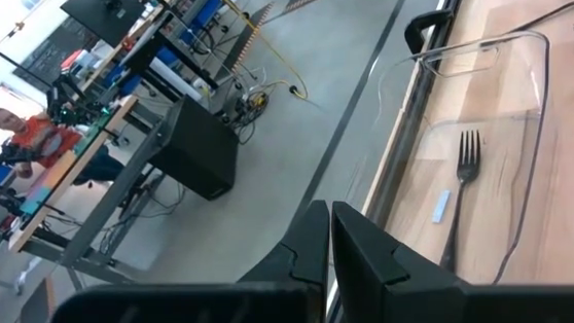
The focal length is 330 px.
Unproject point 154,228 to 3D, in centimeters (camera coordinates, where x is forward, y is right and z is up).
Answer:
(288.6, -112.6, -57.4)

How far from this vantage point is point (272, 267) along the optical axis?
0.064 meters

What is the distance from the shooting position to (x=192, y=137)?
234.0 centimetres

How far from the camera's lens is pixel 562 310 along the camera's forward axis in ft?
0.113

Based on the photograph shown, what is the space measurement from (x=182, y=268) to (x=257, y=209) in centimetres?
68.3

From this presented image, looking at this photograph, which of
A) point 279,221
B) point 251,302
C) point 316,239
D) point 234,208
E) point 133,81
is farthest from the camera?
point 133,81

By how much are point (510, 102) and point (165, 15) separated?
10.133 ft

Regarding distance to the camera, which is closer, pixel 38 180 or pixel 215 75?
pixel 38 180

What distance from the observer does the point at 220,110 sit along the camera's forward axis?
318.5cm

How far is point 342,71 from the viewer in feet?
7.853

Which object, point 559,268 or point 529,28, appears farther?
point 529,28

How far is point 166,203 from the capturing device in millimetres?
2982

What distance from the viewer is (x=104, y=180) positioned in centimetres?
299.4

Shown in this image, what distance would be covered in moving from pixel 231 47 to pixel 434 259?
439.2 cm

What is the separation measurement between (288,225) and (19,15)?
4.388 meters

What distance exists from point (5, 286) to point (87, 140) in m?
3.519

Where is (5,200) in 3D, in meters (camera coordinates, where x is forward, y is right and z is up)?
(2.344, -1.934, -0.265)

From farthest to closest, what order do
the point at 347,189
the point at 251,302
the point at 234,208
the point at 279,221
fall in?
the point at 234,208 > the point at 279,221 > the point at 347,189 > the point at 251,302

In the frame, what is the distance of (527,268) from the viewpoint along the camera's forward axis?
0.917 feet

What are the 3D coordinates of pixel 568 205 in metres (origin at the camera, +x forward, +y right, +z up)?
(0.285, 0.250, -0.039)

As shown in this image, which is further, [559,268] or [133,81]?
[133,81]

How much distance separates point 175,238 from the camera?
8.393 feet

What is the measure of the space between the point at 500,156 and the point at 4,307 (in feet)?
17.952
